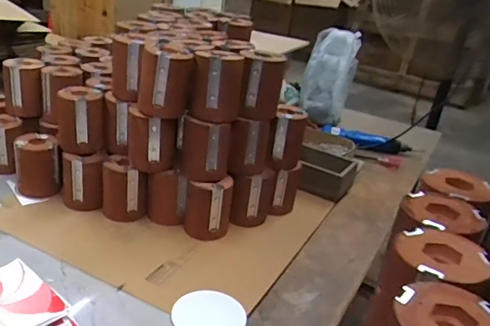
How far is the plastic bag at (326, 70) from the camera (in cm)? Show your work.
Edges: (345, 29), (315, 123)
Physical span ~ 28.5 cm
Span in pixels = sqrt((345 - 315)**2 + (123 - 29)**2) = 99 px
Focal length ~ 470 px
Depth = focal length * physical span / span in pixels = 470 * 28.5 / 99 = 135.3 cm
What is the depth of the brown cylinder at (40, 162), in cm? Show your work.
Edges: (37, 133), (37, 198)
Physical span ~ 12.2 cm
Span in pixels = 198 - 133 = 65 px
Depth = focal length * physical span / span in pixels = 470 * 12.2 / 65 = 88.2 cm
